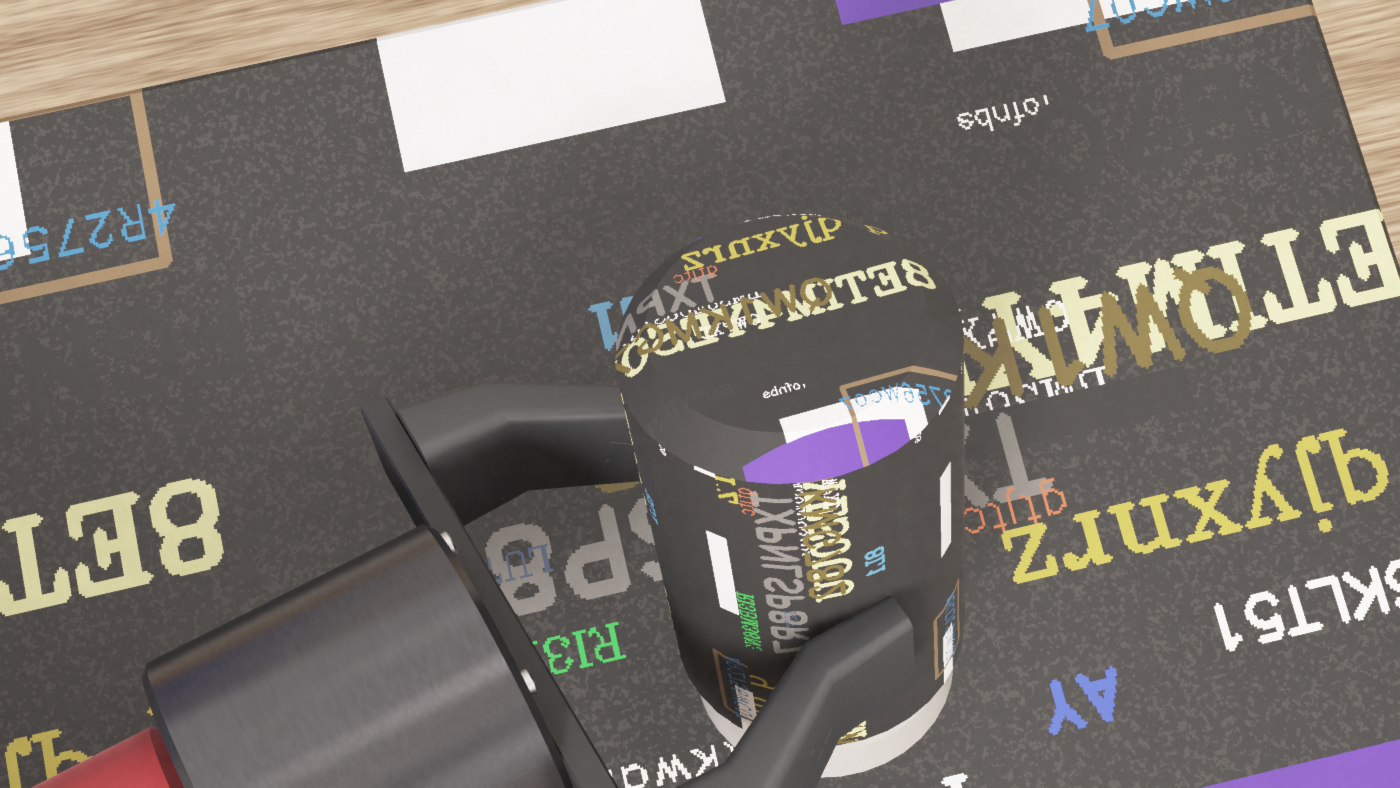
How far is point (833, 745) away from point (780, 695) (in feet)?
0.07

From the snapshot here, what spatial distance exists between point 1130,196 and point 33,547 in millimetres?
291

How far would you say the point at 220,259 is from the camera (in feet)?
1.65

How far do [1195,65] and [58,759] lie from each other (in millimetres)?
337

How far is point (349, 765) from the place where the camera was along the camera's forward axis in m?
0.33

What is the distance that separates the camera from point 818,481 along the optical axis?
1.051ft

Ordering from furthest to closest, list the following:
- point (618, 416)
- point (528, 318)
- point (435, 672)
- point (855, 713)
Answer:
1. point (528, 318)
2. point (618, 416)
3. point (855, 713)
4. point (435, 672)

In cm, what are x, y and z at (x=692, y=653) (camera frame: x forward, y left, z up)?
(38.7, 0.1, -5.1)

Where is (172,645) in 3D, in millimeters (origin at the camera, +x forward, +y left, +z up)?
(480, 129, -62)

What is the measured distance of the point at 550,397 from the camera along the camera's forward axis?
388mm

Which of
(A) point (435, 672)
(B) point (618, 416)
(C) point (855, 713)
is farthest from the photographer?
(B) point (618, 416)

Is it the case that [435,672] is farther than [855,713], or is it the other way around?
[855,713]

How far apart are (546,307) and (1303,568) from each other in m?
0.20

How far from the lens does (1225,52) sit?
0.52 meters

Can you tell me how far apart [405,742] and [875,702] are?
0.09m

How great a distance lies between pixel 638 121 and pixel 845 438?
0.21 meters

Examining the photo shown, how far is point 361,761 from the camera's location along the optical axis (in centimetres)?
32.7

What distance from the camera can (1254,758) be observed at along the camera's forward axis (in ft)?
1.56

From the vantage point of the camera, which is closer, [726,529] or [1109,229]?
[726,529]

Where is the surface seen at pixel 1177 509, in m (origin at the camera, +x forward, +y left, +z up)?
(0.489, -0.119, -0.029)

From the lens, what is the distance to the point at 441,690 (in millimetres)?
331

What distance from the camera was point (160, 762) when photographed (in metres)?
0.34
